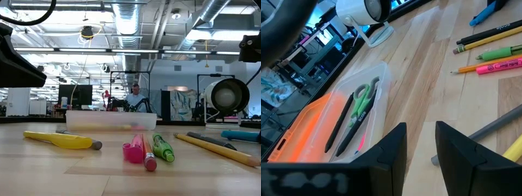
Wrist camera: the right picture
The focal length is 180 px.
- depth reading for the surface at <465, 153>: 65 millimetres
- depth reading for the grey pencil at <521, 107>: 154 millimetres
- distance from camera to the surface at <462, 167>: 66 millimetres
